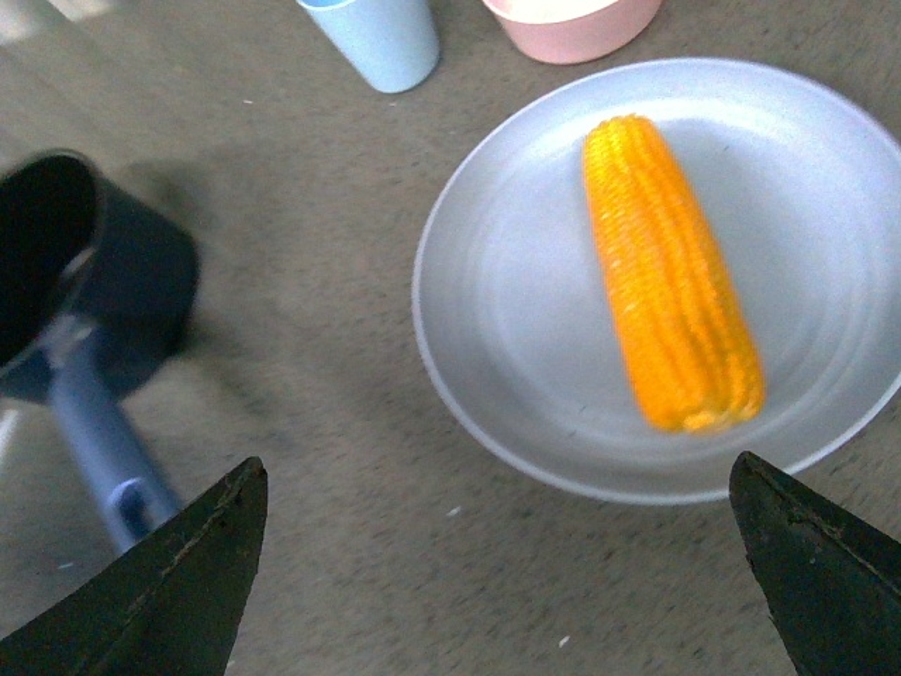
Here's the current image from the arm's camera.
Check the distance from my fingertips to the corn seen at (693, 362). In mm, please. -> 139 millimeters.
Looking at the wrist camera feed, what's the up/down separation between the plate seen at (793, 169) and the gripper's pointing line, in mm? -> 11 millimeters up.
Is the plate left or right of the robot hand? -> Right.
